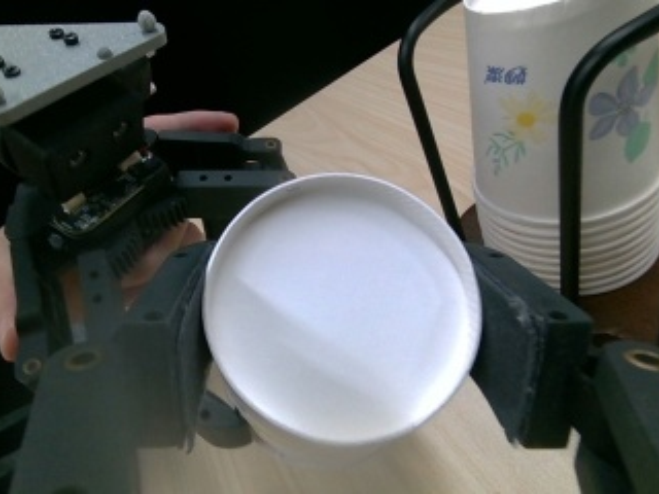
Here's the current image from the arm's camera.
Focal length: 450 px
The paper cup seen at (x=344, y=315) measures 50 millimetres across.
